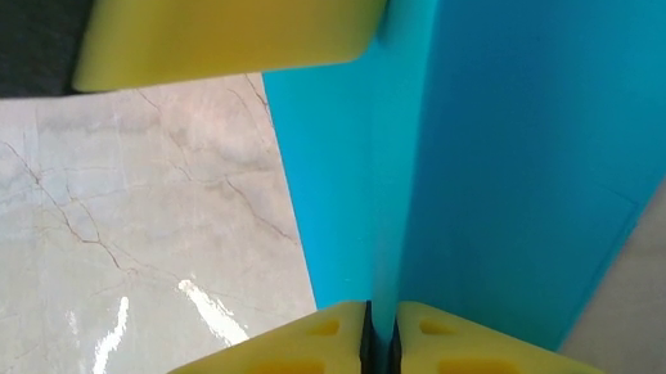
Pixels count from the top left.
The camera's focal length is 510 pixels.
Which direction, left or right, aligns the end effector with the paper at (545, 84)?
Pretty sure it's right.
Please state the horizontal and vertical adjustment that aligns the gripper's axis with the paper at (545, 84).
It's 2.6 cm right and 4.5 cm up in the gripper's frame.
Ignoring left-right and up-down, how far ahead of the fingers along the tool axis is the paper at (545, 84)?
About 0.8 cm, forward only.
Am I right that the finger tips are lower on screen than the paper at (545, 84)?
Yes.
